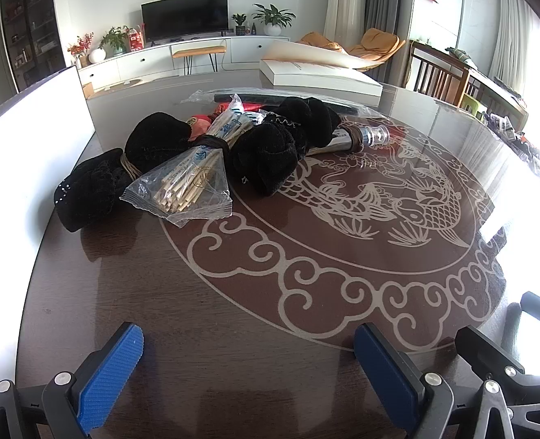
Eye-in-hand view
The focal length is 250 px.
which one is more distant the spot at pixel (384, 96) or the spot at pixel (124, 232)

the spot at pixel (384, 96)

At what distance from the camera does the spot at pixel (130, 433) appear? Say it as you would aloud.

seven centimetres

What's the camera depth reading for the spot at pixel (97, 316)? Say it as you would aloud.

eleven centimetres

